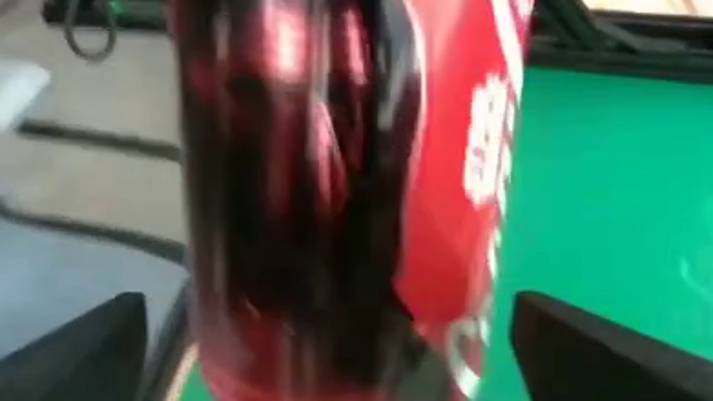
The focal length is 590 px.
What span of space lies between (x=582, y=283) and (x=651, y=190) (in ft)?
0.327

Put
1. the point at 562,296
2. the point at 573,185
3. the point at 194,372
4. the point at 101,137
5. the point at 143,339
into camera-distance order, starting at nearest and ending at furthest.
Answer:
the point at 143,339 → the point at 194,372 → the point at 562,296 → the point at 573,185 → the point at 101,137

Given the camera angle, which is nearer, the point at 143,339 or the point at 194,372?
the point at 143,339

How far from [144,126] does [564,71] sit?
55.27 inches

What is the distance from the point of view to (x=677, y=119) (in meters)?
0.469

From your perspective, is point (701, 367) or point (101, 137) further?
point (101, 137)

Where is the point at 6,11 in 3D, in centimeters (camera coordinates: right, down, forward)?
(-134.9, -73.1, 215.1)

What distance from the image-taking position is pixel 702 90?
494 mm

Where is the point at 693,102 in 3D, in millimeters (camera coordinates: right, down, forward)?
(254, -74, 483)

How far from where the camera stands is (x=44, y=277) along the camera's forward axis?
52.2 cm

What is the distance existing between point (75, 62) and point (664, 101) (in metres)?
1.893

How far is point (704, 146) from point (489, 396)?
263mm

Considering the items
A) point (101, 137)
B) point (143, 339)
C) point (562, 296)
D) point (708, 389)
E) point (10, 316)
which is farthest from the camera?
point (101, 137)

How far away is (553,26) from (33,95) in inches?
19.70

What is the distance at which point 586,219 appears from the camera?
398mm

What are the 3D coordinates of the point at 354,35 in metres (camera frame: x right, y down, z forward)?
(-0.001, -0.024, 0.086)

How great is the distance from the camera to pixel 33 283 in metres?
0.517

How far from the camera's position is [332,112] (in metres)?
0.088

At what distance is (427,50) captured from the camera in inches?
3.48

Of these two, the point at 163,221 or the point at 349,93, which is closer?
the point at 349,93

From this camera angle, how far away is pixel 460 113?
93mm

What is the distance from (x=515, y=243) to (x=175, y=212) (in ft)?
3.904

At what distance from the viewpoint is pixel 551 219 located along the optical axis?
0.397 metres
